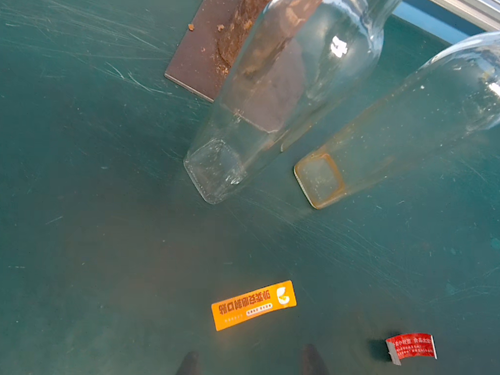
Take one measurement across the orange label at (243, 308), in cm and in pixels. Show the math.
Real span ≈ 7.7 cm
Endpoints: (213, 318), (293, 292)
Apparent span = √((293 - 213)² + (318 - 292)²) = 84 px
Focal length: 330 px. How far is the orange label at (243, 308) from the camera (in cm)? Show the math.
Depth = focal length × real span / apparent span = 330 × 7.7 / 84 = 30.2 cm
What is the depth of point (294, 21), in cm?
14.5
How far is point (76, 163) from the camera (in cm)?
27.5
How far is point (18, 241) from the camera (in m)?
0.244
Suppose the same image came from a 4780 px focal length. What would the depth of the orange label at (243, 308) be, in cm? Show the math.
Depth = focal length × real span / apparent span = 4780 × 7.7 / 84 = 438.2 cm
